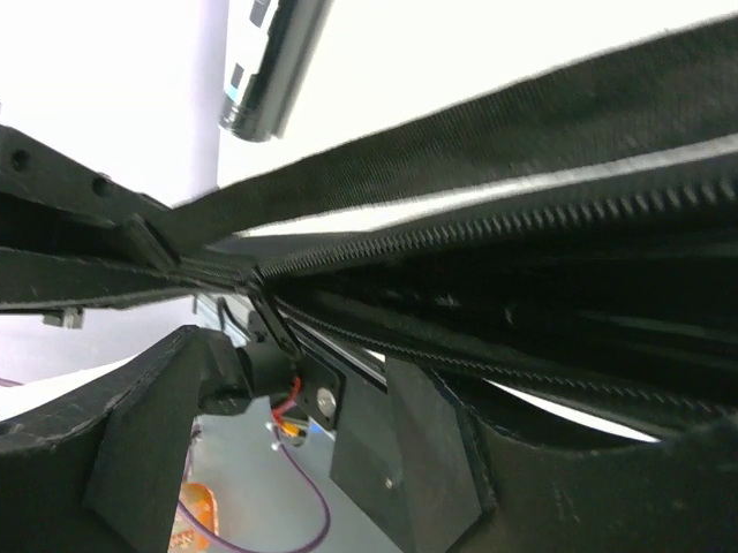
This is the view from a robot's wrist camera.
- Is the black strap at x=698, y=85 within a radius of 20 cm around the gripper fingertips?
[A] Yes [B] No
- [A] Yes
